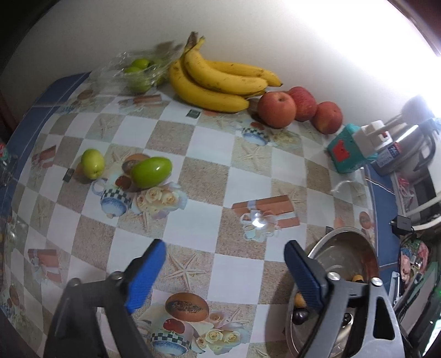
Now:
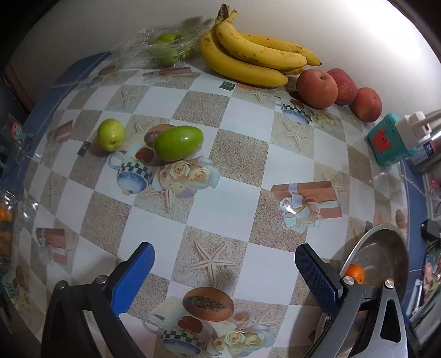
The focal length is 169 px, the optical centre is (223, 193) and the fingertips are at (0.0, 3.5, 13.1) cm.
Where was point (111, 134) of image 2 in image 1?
[94, 164]
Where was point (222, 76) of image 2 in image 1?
[189, 104]
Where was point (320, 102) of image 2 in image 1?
[278, 122]
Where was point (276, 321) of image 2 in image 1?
[248, 319]
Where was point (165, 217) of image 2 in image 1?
[144, 236]
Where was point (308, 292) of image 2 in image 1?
[274, 292]
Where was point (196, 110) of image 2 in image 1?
[165, 139]
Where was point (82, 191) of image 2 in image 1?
[70, 215]
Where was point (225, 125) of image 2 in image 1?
[190, 153]
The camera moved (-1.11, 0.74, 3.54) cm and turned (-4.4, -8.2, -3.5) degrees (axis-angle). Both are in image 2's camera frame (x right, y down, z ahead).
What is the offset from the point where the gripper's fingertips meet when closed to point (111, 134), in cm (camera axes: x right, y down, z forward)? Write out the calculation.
Same point in image 1: (94, 164)
Lens distortion: too large to triangulate
Estimated depth ≈ 15.9 cm
Right of the camera ≈ -13.1 cm
Down from the camera ≈ -7.0 cm
Offset = (right, down, depth) − fingertips = (-13.1, -7.0, 15.9) − (0.0, 3.5, 13.1) = (-13.1, -10.5, 2.8) cm
Between the fingers? no
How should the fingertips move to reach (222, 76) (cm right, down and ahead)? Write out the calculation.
Same point in image 1: (189, 104)
Lens distortion: too large to triangulate
Estimated depth ≈ 23.5 cm
Right of the camera ≈ -0.1 cm
Down from the camera ≈ -19.7 cm
Offset = (right, down, depth) − fingertips = (-0.1, -19.7, 23.5) − (0.0, 3.5, 13.1) = (-0.1, -23.2, 10.4) cm
Between the fingers? no
